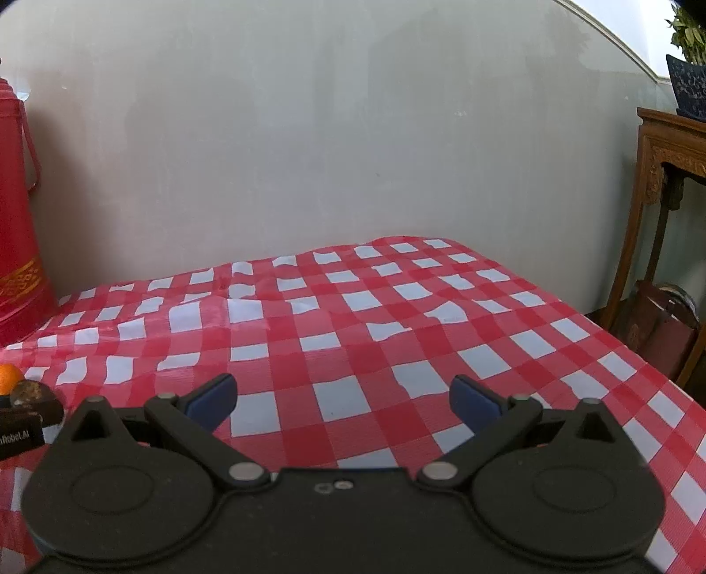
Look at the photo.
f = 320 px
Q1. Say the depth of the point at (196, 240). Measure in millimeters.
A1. Approximately 412mm.

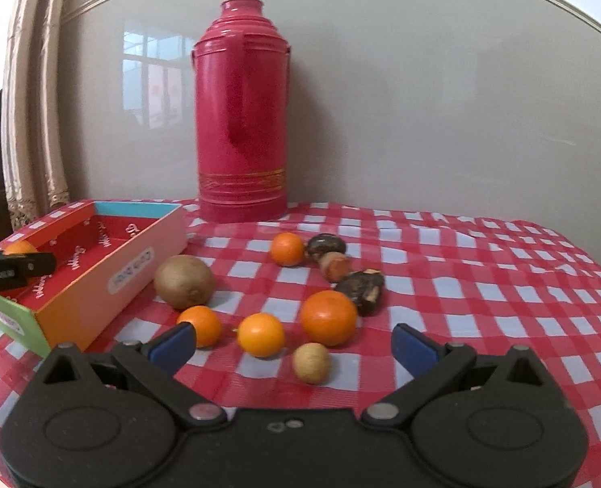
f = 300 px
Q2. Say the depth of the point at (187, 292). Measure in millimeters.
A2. Approximately 243mm.

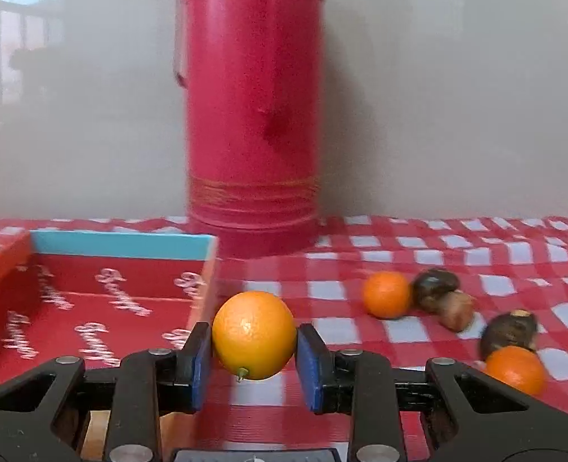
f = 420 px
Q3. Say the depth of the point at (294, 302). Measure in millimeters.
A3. Approximately 350mm.

